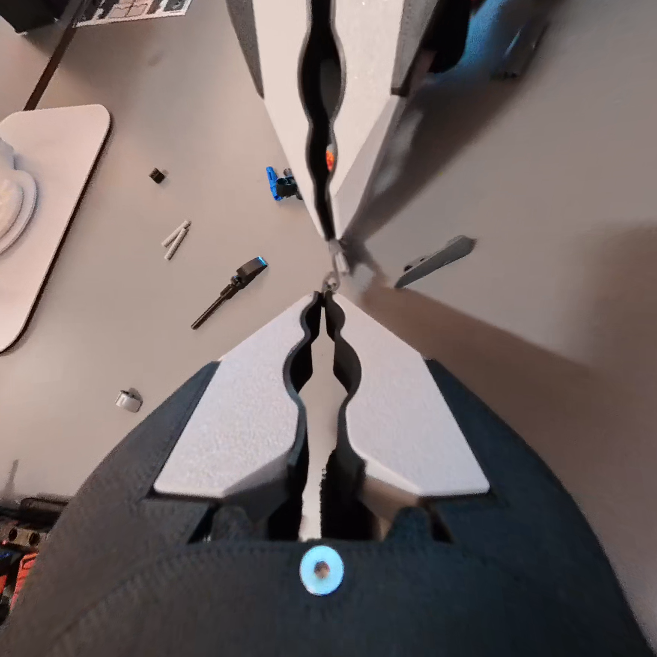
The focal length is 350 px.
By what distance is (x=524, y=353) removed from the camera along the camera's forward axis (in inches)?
5.97

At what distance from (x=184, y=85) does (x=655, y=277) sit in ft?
1.088

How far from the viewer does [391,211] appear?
190 mm

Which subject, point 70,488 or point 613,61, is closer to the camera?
point 613,61

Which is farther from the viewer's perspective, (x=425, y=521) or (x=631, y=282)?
(x=631, y=282)

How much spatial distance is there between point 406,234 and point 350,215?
3.9cm

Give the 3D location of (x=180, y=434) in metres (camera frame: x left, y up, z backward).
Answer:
(0.032, -0.023, -0.073)

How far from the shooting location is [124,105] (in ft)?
0.967

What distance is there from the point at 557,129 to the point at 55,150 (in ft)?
1.253

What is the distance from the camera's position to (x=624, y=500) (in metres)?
0.128

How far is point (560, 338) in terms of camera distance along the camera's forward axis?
14.9cm

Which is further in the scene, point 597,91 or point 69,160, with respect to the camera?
point 69,160

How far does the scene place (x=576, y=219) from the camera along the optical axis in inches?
6.29

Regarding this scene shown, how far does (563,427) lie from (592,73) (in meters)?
0.176

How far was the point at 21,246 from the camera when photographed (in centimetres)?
28.0

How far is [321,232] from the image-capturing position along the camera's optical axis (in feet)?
0.562

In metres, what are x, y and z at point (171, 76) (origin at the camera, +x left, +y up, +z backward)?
(0.130, 0.208, -0.285)
